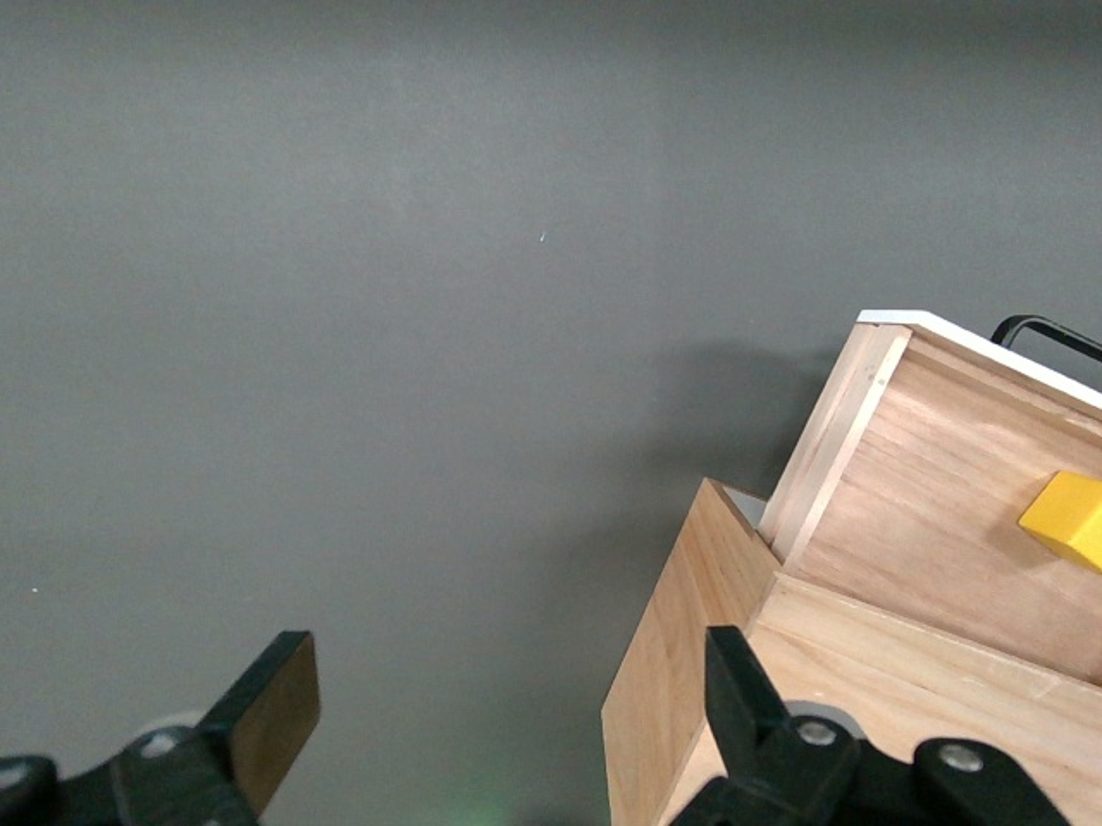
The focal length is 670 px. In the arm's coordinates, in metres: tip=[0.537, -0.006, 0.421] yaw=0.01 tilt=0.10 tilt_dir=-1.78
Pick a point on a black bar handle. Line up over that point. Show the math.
Black bar handle: at (1008, 331)
Where the gripper would land: (555, 401)
Error right in the image ≈ 0.295 m
Error up in the image ≈ 0.065 m
Image right, in the arm's axes = (cos(yaw), sin(yaw)) = (cos(0.01), sin(0.01)) = (1.000, 0.010)
Image up, in the arm's axes = (-sin(yaw), cos(yaw)) = (-0.010, 1.000)
Move = error right × image right + error up × image up = 0.295 × (1.000, 0.010) + 0.065 × (-0.010, 1.000) = (0.294, 0.068) m
New position = tip + move = (0.537, -0.006) + (0.294, 0.068) = (0.831, 0.062) m
Length of the move = √(0.294² + 0.068²) = 0.302 m
Lined up already (within 0.02 m)? 0.302 ≥ 0.02, so no
